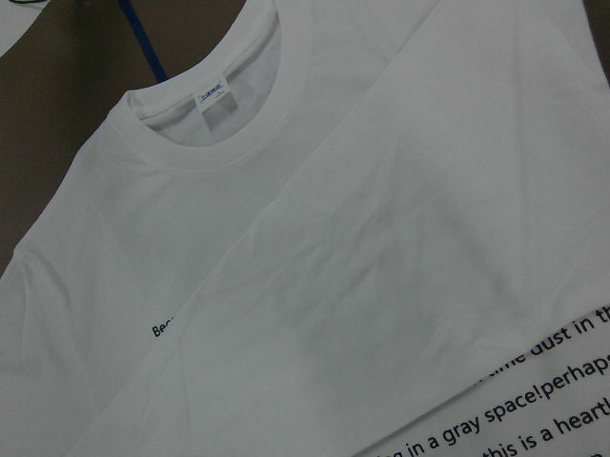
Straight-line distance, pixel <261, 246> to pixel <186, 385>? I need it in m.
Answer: Estimated: 0.125 m.
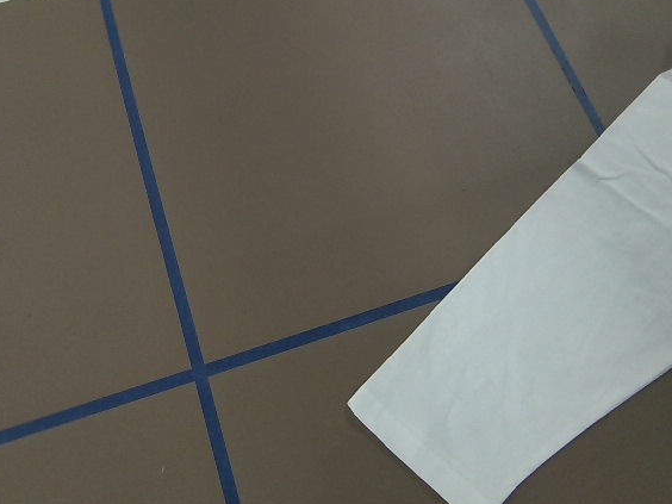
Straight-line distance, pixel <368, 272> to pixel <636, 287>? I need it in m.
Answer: Estimated: 0.224 m.
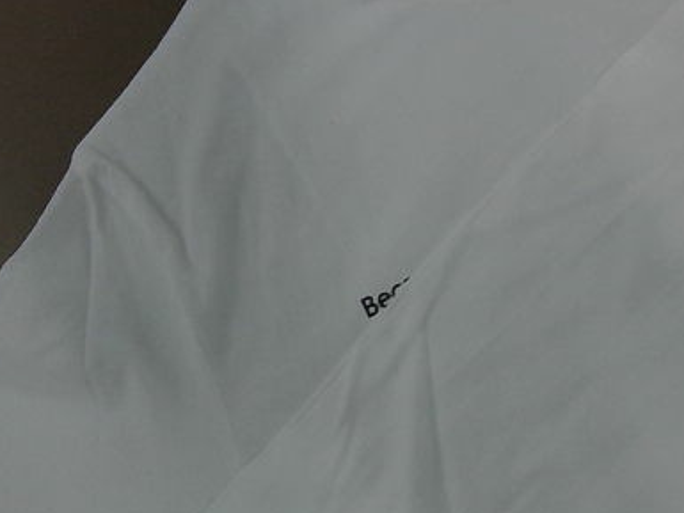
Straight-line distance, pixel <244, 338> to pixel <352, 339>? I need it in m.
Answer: Estimated: 0.053 m.
